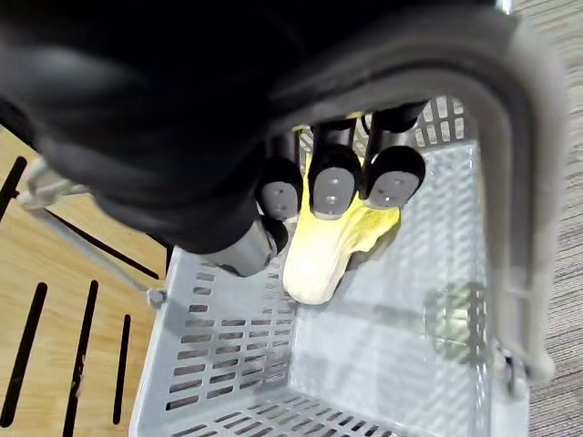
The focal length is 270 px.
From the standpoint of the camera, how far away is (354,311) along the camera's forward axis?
0.329m

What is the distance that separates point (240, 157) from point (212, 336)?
0.244 meters

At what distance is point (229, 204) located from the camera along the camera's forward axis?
0.073m

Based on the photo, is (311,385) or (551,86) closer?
(551,86)

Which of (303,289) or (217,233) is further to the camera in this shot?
(303,289)

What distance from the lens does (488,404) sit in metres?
0.129

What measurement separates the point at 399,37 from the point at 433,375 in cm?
31.6

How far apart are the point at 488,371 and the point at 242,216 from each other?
142mm

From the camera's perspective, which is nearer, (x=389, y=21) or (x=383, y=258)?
(x=389, y=21)

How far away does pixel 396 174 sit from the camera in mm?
98

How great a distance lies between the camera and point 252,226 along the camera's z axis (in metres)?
0.090

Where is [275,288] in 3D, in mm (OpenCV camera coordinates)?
(-10, 71, 332)

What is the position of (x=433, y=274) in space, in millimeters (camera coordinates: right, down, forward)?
(160, 49, 296)

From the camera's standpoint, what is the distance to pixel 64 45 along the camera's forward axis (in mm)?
40

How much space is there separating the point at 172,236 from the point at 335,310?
29.8 centimetres

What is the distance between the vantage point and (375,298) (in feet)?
1.056

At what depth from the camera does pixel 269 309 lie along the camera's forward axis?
324mm
